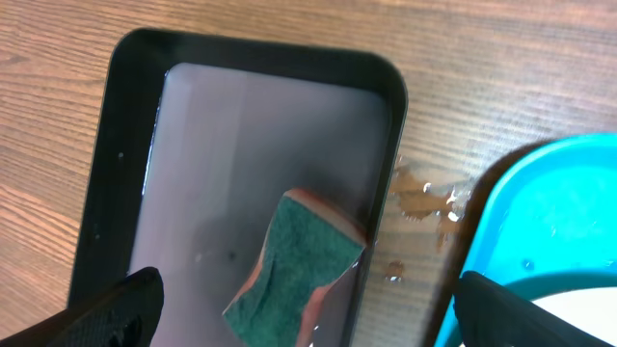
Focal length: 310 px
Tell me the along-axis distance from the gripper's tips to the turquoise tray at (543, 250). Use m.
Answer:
0.058 meters
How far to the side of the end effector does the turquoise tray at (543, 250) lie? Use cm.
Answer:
12.4 centimeters right
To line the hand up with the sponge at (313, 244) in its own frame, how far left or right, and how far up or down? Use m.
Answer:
0.003 meters right; 0.036 meters down
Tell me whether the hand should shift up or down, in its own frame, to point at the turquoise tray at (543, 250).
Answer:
down
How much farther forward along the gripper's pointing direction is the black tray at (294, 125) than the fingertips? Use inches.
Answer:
5.0 inches
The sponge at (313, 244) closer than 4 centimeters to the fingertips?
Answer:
no
